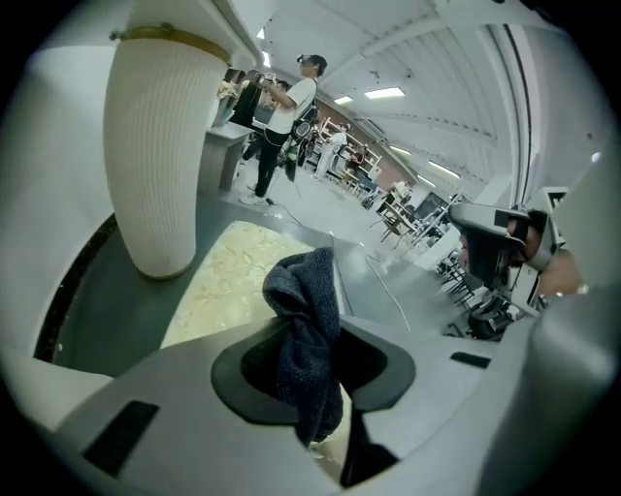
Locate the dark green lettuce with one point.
Not in this picture

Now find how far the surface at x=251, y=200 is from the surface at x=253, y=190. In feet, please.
About 0.9ft

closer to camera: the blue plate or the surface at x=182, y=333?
No blue plate in this image

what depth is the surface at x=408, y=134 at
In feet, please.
About 11.5ft

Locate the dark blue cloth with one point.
x=303, y=329

